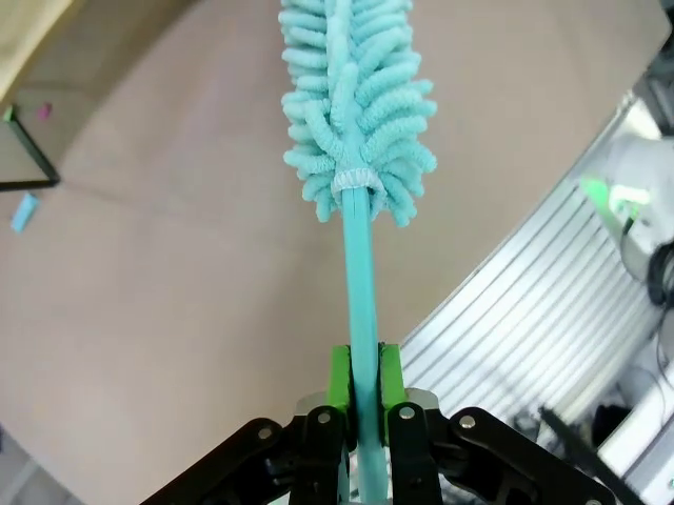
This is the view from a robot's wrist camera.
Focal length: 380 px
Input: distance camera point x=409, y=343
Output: 564 mm
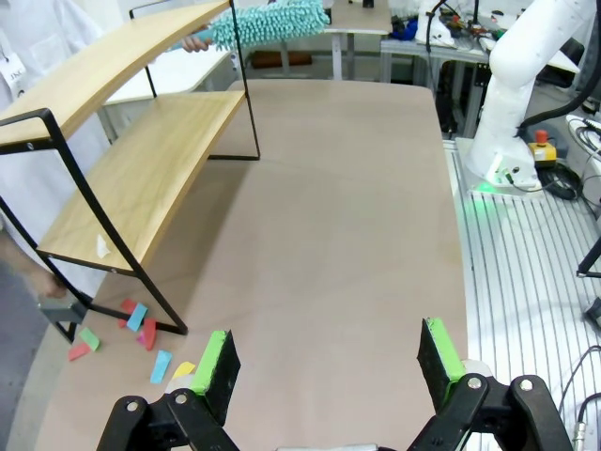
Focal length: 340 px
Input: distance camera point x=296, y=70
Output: 3055 mm
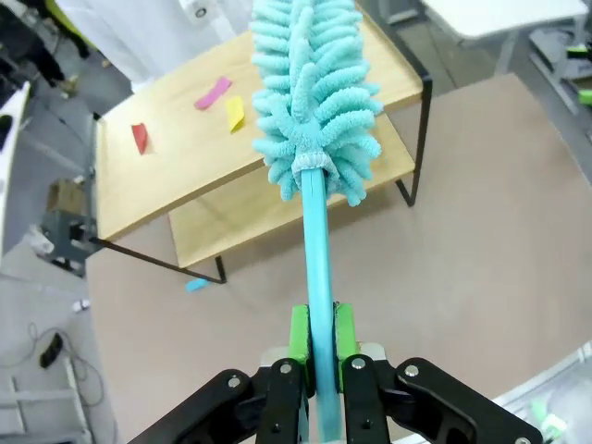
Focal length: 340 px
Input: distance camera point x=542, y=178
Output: 556 mm
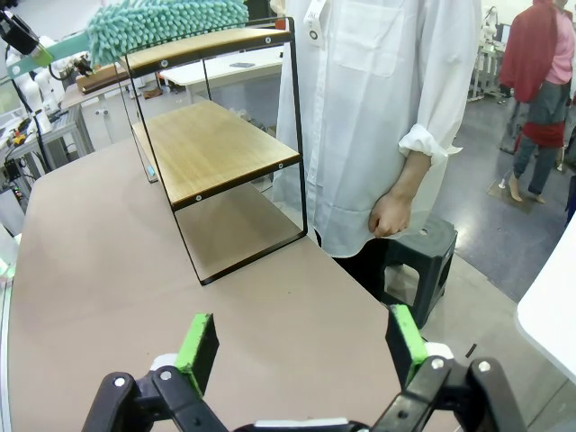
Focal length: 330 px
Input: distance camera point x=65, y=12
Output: 3681 mm
